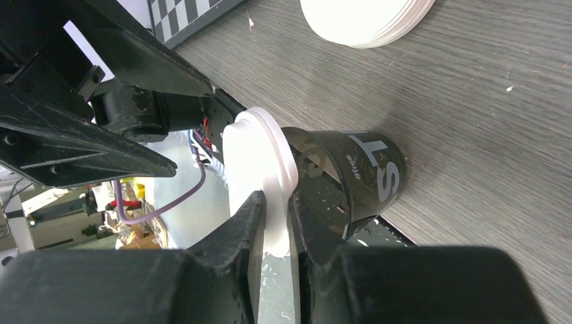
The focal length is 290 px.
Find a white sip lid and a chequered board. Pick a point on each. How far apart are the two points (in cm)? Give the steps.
White sip lid: pixel (261, 169), depth ≈ 14.0 cm
Chequered board: pixel (181, 17), depth ≈ 43.0 cm
Gap across the image ≈ 26.3 cm
Depth gap = 43.0 − 14.0 = 29.0 cm
Straight-line distance = √(gap across the image² + depth gap²) = √(26.3² + 29.0²) = 39.1 cm
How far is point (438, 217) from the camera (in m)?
0.213
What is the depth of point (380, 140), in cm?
21.5
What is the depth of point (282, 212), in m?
0.141
